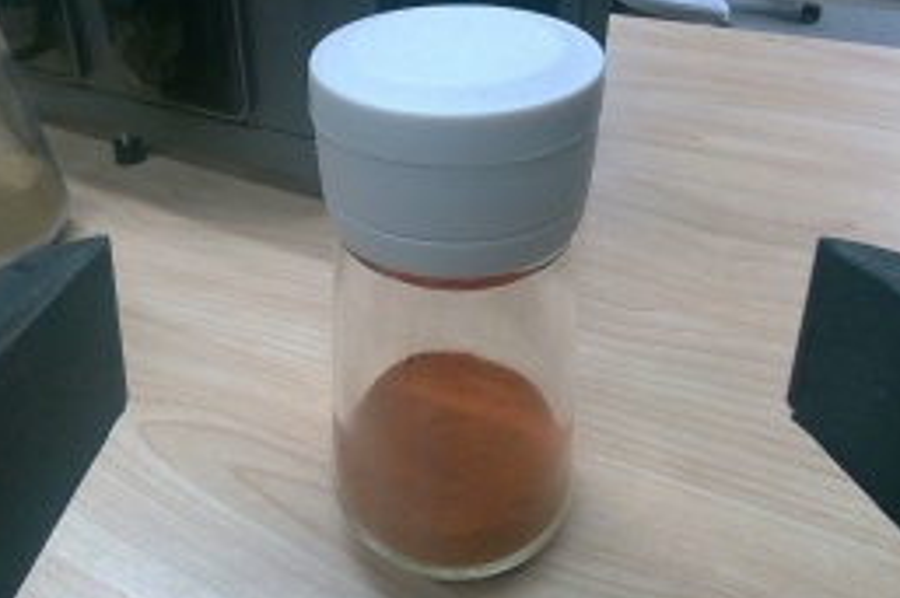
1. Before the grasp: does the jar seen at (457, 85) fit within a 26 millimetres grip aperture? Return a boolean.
false
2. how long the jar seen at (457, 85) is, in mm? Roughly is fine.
about 129 millimetres
